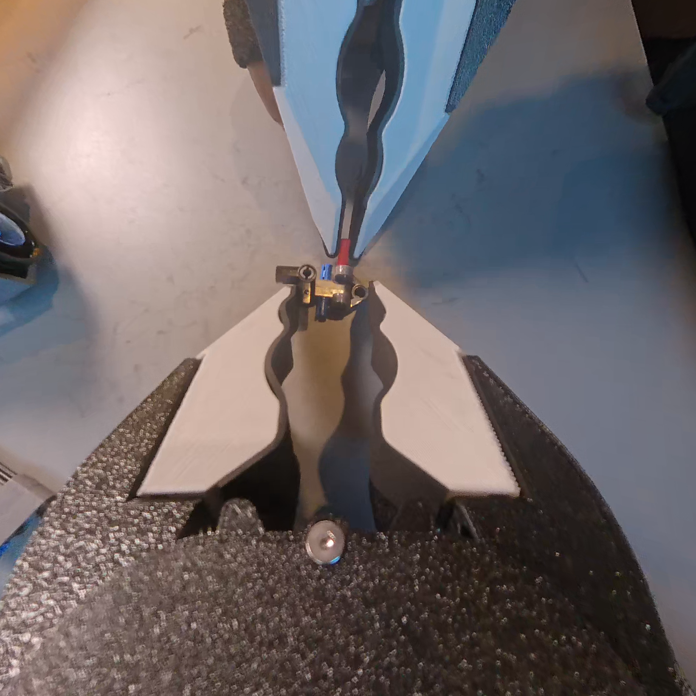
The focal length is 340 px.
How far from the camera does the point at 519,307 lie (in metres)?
0.160

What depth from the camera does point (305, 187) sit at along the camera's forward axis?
13.1 cm

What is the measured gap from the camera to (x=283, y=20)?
98mm

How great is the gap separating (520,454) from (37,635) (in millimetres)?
83

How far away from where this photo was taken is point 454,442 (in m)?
0.075

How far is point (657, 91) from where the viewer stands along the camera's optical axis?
177 mm

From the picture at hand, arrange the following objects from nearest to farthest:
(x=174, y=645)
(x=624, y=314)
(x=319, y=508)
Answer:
(x=174, y=645) → (x=319, y=508) → (x=624, y=314)

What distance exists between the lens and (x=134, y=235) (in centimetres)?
15.1

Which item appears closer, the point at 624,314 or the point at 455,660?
the point at 455,660

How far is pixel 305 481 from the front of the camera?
14.1 centimetres

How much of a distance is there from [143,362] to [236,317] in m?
0.043

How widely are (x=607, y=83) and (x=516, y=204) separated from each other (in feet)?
0.320

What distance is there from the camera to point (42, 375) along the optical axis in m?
0.139

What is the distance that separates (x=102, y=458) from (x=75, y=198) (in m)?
0.148

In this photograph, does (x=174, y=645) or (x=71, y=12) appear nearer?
(x=174, y=645)

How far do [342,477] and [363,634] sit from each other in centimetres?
9.8

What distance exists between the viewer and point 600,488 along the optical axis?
5.88 inches

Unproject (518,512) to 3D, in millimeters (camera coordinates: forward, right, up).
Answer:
(63, 30, -29)

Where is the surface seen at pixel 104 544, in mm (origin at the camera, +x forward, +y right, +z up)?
(56, -39, -31)

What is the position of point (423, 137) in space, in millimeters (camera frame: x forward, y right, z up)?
(123, 28, 78)

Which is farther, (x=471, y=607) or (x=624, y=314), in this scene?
(x=624, y=314)

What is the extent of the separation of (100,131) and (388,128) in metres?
0.145

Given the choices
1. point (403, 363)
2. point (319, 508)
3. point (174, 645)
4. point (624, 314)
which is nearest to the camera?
point (174, 645)
